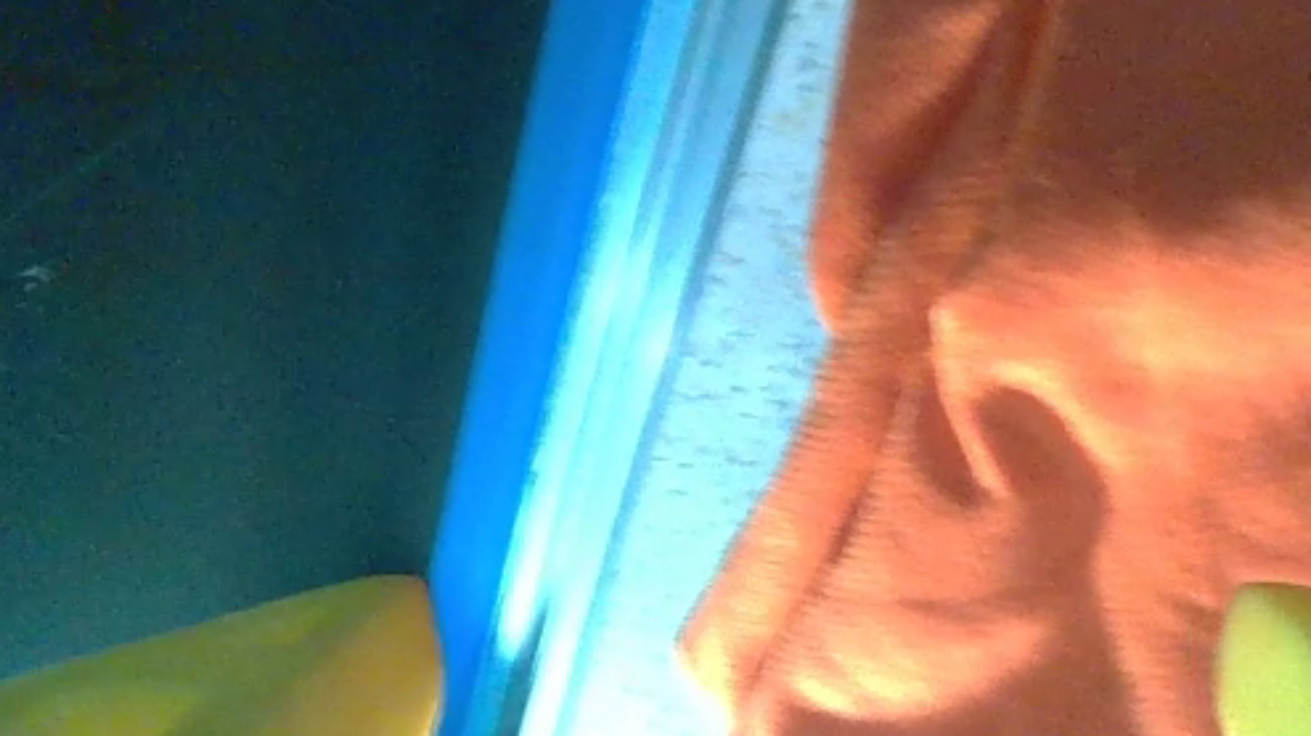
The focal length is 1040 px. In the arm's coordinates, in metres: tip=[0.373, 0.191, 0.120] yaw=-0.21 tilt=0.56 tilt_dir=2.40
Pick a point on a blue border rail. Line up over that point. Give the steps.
Blue border rail: at (586, 289)
Going straight down, the gripper lands at: (1058, 400)
Error right in the picture ≈ -0.135 m
Error up in the picture ≈ -0.008 m, after correcting for the viewing angle (in raw pixels, the point is above the landing spot)
Picture right, in the arm's axes = (cos(yaw), sin(yaw)) = (cos(-0.21), sin(-0.21)) = (0.978, -0.208)
Picture up, in the arm's axes = (-sin(yaw), cos(yaw)) = (0.208, 0.978)
Move = error right * picture right + error up * picture up = -0.135 * (0.978, -0.208) + (-0.008) * (0.208, 0.978) = (-0.134, 0.020) m
Goal = tip + move = (0.373, 0.191) + (-0.134, 0.020) = (0.239, 0.211) m
Distance to move = sqrt((-0.134)^2 + 0.020^2) = 0.135 m
Lined up before the move (within 0.02 m)? 0.135 >= 0.02, so no
